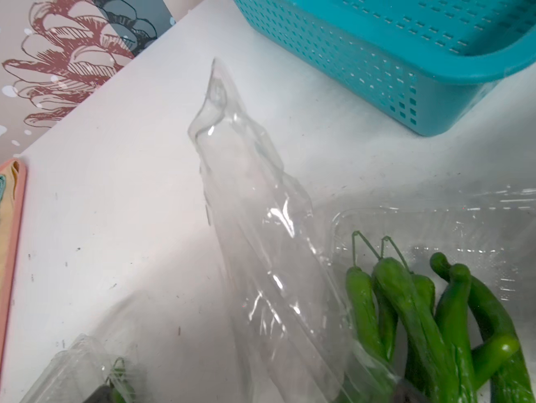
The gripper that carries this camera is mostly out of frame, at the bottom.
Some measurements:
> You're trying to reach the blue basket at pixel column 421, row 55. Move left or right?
right
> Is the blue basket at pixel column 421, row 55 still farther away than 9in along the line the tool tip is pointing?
no
